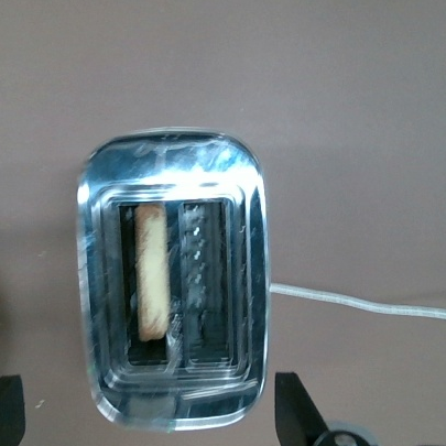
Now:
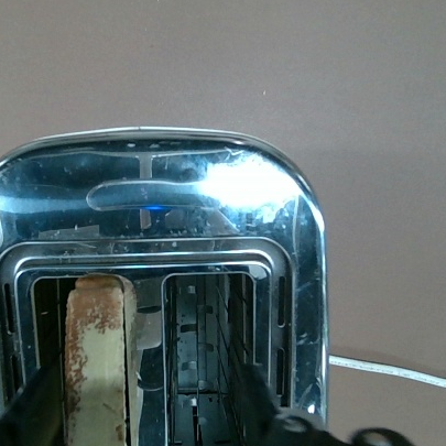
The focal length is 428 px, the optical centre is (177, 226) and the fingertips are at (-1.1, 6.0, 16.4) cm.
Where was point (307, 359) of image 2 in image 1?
[256, 247]
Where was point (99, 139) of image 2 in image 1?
[147, 134]
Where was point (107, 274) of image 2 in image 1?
[153, 203]
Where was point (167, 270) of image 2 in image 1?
[183, 201]
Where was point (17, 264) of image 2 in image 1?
[107, 198]
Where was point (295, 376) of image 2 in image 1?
[250, 255]
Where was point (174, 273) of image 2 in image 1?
[186, 202]
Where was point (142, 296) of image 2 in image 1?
[170, 214]
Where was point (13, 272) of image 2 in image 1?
[106, 202]
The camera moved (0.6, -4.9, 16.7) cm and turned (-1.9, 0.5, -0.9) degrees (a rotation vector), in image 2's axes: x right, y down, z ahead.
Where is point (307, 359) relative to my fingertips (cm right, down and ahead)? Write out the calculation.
Match in image 1: (256, 247)
Lens distortion: small
Corrected for the turn = (256, 247) rotated by (1.9, -0.5, 0.9) degrees = (252, 234)
Disparity in y = 234 - 359 = -125 px
Pixels from centre = 234 - 226 = 8 px
Depth = (focal length × move down - pixels from centre × move ahead) / disparity = (428 × (-4.9) - 8 × 16.7) / (-125) = (-2097.2 - 133.6) / (-125) = -2230.8 / (-125) = 17.8 cm
Right of the camera = (x - centre x) × depth / focal length = (307 - 177) × 17.8 / 428 = 5.4 cm
Down from the camera = (y - centre y) × depth / focal length = (359 - 226) × 17.8 / 428 = 5.5 cm
From the fingertips = (right, down, depth) - fingertips = (5.4, 5.5, 17.8) - (-1.1, 6.0, 16.4) = (6.5, -0.5, 1.4) cm
Between the fingers? no
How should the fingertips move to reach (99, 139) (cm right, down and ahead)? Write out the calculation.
Match in image 1: (147, 134)
Lens distortion: small
Corrected for the turn = (147, 134) rotated by (1.9, -0.5, 0.9) degrees = (145, 118)
Disparity in x = 145 - 99 = 46 px
Pixels from centre = 145 - 177 = -32 px
Depth = (focal length × move right - pixels from centre × move ahead) / disparity = (428 × 0.6 - (-32) × 16.7) / 46 = (256.8 - (-534.4)) / 46 = 791.2 / 46 = 17.2 cm
Right of the camera = (x - centre x) × depth / focal length = (99 - 177) × 17.2 / 428 = -3.1 cm
Down from the camera = (y - centre y) × depth / focal length = (139 - 226) × 17.2 / 428 = -3.5 cm
From the fingertips = (right, down, depth) - fingertips = (-3.1, -3.5, 17.2) - (-1.1, 6.0, 16.4) = (-2.0, -9.5, 0.8) cm
Between the fingers? no
